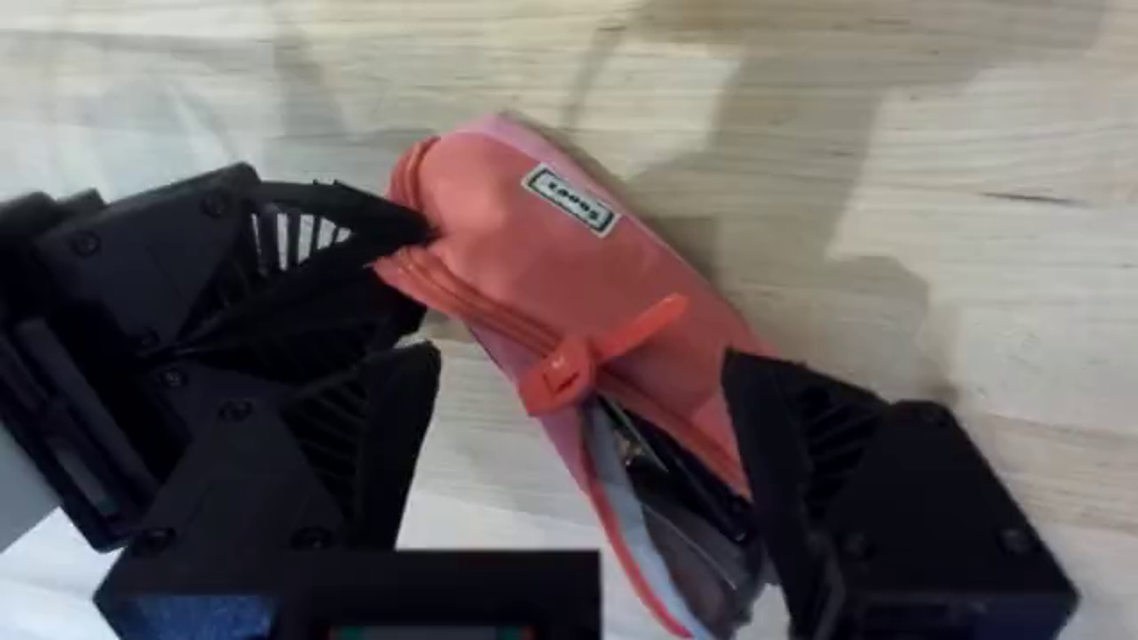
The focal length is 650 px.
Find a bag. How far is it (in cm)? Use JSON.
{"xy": [598, 319], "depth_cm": 21.7}
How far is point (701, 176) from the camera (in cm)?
27.3
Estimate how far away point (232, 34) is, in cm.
30.6
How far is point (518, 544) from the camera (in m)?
0.353
